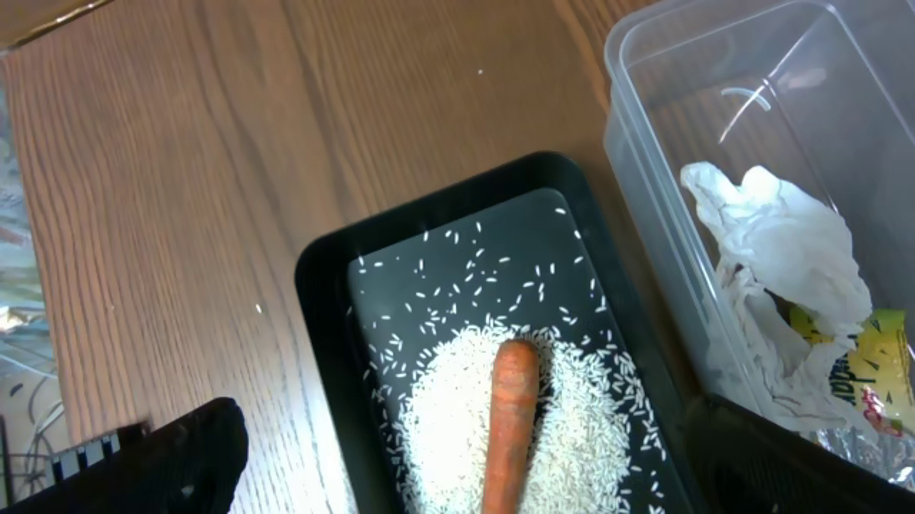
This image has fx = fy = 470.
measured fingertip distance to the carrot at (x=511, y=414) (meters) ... 0.18
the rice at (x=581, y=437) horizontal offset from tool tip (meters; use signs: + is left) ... -0.07
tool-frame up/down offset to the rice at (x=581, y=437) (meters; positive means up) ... -0.15
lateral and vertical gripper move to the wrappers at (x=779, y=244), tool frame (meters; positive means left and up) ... [-0.18, -0.03]
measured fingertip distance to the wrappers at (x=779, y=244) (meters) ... 0.24
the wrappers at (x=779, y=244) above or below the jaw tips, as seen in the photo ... above
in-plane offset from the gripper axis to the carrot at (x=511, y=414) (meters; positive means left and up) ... [-0.03, -0.12]
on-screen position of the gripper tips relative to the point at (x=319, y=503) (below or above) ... above
